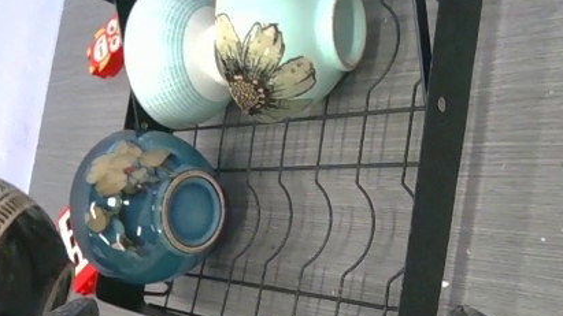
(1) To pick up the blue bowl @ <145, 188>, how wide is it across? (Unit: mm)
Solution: 109
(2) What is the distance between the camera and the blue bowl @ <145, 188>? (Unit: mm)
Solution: 408
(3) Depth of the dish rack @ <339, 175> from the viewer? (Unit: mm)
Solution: 437
